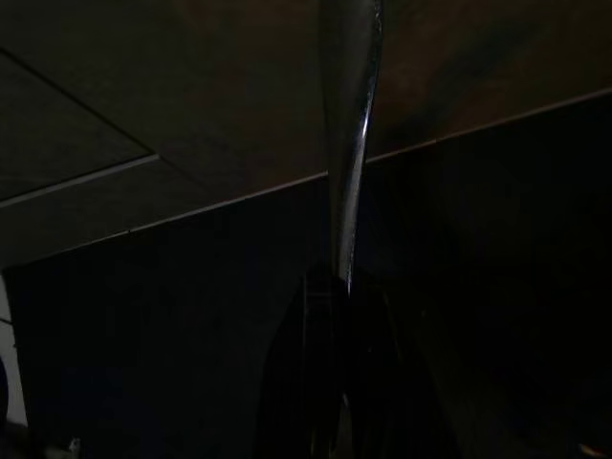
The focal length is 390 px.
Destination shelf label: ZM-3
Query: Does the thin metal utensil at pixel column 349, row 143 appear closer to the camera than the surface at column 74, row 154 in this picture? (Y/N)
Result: Y
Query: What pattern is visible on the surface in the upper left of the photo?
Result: The surface is marked with straight lines that meet at an angle, resembling the joints between tiles or panels.
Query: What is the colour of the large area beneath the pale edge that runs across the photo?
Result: The large area is black or very dark.
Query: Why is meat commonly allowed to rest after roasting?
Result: Resting allows the juices to redistribute, so that less liquid is lost when the meat is carved.
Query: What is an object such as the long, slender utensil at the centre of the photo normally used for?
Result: Such a utensil is normally used for handling, serving or eating food.
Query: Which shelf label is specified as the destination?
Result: The specified destination shelf label is ZM-3.
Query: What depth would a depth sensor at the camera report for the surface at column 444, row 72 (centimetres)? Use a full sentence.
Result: Seen from the camera, the surface at column 444, row 72 lies at a depth of 38.0 centimeters.
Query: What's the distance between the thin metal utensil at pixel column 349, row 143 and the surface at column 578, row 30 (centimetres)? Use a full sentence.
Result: The segment joining the thin metal utensil at pixel column 349, row 143 and the surface at column 578, row 30 has a length of 41.7 centimeters.
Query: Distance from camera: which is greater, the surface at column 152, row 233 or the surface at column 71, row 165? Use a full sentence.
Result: Of the surface at column 152, row 233 and the surface at column 71, row 165, the one sitting further away is the surface at column 152, row 233.
